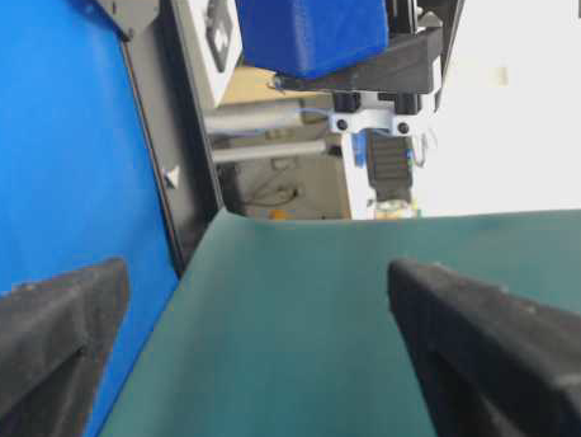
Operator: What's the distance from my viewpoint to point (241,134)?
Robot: About 94.8 in
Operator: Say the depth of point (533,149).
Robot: About 100.9 in
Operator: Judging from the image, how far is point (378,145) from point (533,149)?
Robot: About 21.8 in
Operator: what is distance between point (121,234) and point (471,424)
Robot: About 25.0 in
